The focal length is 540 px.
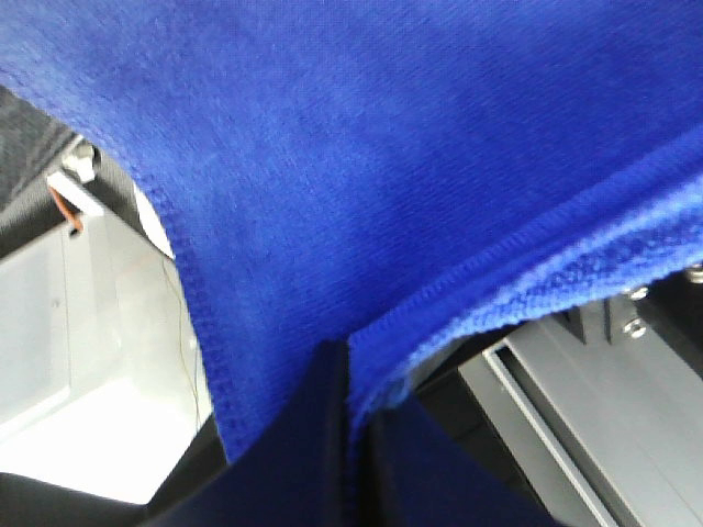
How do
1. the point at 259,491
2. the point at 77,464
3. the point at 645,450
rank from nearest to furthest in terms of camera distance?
the point at 259,491, the point at 645,450, the point at 77,464

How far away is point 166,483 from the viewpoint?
26.4 centimetres

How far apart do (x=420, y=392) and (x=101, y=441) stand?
60.7 centimetres

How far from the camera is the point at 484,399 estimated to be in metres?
0.41

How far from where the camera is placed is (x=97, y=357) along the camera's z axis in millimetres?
776

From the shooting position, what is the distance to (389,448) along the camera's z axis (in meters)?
0.08

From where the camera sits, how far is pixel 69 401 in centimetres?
72.9

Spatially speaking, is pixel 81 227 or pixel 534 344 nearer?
pixel 534 344

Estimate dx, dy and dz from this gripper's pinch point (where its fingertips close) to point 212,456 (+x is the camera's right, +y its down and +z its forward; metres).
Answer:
(-0.067, 0.074, 0.145)

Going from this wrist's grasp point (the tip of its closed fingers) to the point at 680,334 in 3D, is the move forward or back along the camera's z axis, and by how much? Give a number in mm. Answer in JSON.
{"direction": "forward", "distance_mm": 106}

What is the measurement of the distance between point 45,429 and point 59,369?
79 mm

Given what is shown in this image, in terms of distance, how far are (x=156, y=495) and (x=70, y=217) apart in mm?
795

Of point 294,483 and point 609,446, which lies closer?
point 294,483

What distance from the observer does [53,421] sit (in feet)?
2.39

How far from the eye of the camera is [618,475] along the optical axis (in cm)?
30.4

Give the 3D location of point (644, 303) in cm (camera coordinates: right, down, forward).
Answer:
(12.9, 2.8, 23.9)

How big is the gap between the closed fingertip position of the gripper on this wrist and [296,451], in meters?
0.05

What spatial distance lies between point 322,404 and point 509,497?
0.03m

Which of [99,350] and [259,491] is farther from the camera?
[99,350]

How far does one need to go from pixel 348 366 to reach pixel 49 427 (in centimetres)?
77.8

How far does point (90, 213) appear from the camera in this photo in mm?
957

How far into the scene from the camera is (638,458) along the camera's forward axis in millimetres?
304

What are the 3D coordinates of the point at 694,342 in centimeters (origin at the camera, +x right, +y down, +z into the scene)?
(13.9, 4.1, 22.0)

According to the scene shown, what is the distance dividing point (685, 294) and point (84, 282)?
2.767 feet

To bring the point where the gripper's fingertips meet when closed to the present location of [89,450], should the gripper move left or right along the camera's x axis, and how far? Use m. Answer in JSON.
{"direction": "left", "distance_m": 0.367}

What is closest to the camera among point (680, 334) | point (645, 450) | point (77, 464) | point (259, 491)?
point (259, 491)

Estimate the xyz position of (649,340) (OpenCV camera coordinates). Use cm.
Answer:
(18.2, 6.1, 33.2)
